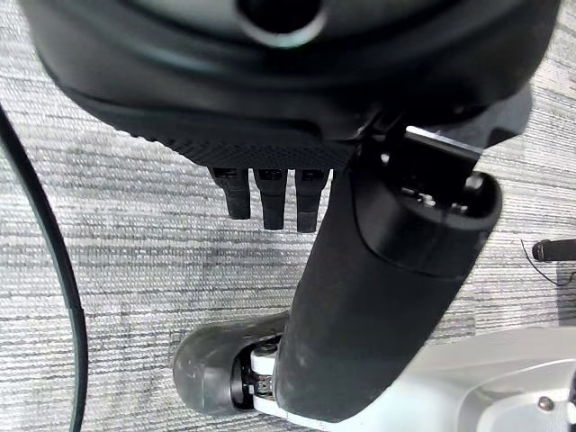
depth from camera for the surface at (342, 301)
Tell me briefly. Around 6.5 centimetres.
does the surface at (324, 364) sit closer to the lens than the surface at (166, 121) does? No.
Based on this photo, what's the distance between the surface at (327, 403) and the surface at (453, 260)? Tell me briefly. approx 6.9 centimetres
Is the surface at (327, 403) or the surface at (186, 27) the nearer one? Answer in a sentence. It's the surface at (186, 27).
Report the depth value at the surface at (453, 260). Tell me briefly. Approximately 5.3 centimetres.
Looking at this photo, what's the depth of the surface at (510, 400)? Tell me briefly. Around 9.0 centimetres.
